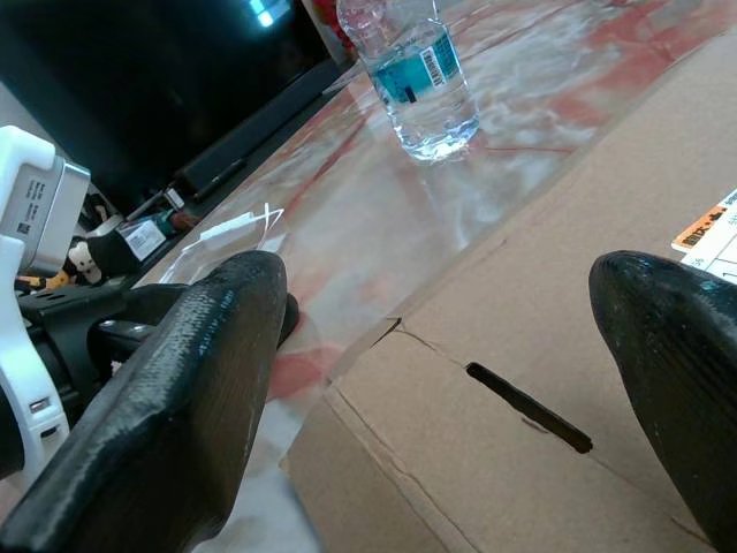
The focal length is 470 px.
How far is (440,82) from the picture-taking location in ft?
0.852

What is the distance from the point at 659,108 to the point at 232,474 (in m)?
0.203

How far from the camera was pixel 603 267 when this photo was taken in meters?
0.091

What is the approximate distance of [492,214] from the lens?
21.2 centimetres

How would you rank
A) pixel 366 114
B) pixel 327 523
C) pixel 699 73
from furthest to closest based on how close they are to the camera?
pixel 366 114
pixel 699 73
pixel 327 523

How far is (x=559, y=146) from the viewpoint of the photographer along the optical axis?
0.230m

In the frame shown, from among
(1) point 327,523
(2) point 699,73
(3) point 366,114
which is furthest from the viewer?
(3) point 366,114

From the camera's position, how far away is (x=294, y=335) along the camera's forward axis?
0.711 ft

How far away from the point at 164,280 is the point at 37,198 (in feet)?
0.810

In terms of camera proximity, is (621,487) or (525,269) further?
(525,269)

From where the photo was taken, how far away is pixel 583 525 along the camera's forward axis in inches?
3.50

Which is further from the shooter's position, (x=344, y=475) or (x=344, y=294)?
(x=344, y=294)

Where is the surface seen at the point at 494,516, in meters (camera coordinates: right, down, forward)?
(0.027, 0.052, 0.097)

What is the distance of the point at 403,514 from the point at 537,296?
7.3cm

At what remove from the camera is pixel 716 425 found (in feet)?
0.210

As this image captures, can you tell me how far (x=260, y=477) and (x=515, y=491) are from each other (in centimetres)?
9.0

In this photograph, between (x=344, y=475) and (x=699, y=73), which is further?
(x=699, y=73)

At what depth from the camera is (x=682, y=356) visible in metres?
0.069

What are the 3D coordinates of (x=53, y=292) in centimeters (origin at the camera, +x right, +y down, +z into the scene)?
(-11.9, 0.8, 17.6)

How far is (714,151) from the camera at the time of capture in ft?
0.503

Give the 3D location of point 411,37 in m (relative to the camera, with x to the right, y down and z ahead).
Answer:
(0.025, -0.125, 0.248)

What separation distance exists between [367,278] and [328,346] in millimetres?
42

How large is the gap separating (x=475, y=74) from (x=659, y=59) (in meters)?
0.162
